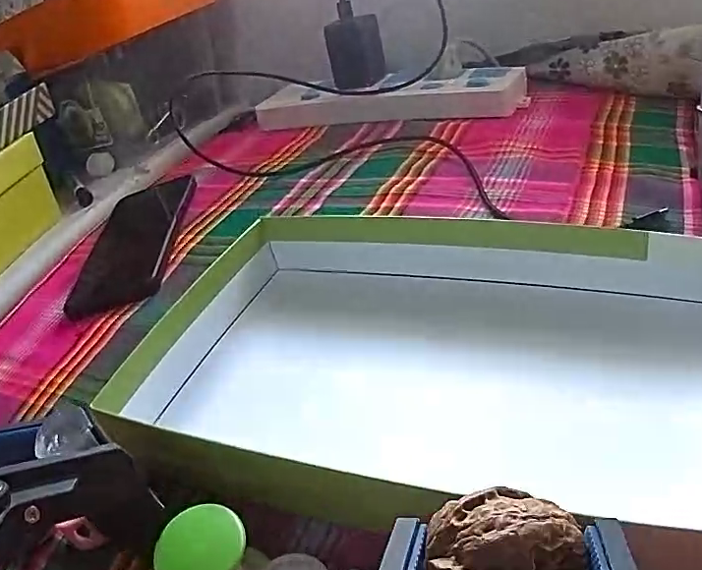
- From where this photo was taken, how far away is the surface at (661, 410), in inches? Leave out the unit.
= 7.8
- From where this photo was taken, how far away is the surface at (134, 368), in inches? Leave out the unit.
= 10.0
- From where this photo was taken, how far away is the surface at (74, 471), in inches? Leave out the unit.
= 6.1
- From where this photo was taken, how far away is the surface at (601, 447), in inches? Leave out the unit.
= 7.6
